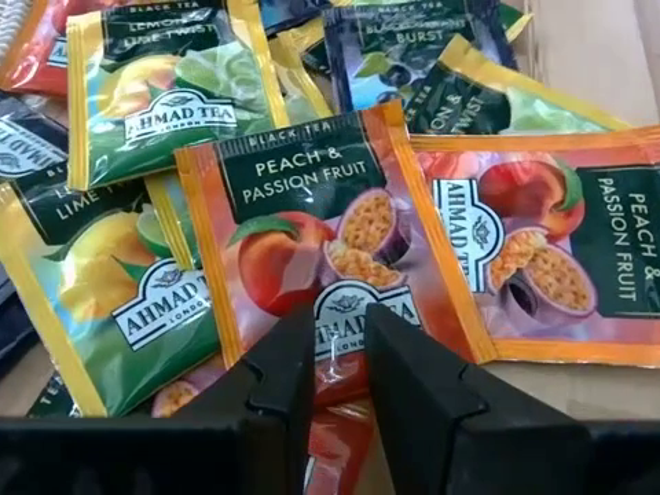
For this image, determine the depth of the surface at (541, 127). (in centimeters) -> It's roughly 12.7 cm from the lens.
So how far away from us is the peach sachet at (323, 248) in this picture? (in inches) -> 4.3 in.
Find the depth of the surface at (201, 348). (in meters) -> It's 0.097 m away.
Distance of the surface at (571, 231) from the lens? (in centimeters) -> I'd say 11.4 cm.
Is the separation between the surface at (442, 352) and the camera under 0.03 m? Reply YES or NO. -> NO
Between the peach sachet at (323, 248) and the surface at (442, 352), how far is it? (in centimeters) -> The distance is about 4.0 cm.
